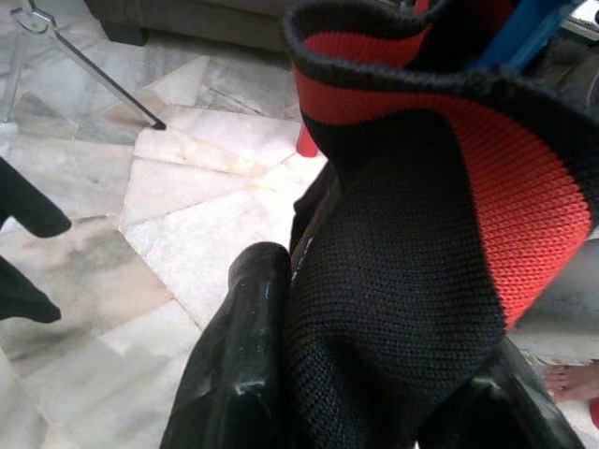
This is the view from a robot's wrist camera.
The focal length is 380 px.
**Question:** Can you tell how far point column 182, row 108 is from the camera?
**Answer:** roughly 119.0 cm

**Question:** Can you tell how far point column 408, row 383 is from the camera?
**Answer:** roughly 5.4 cm

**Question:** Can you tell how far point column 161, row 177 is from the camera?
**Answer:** roughly 103.3 cm

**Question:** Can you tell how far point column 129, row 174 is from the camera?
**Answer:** roughly 102.6 cm

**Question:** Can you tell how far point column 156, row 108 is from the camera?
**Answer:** roughly 117.6 cm

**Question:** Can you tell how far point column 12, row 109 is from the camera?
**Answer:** roughly 110.3 cm

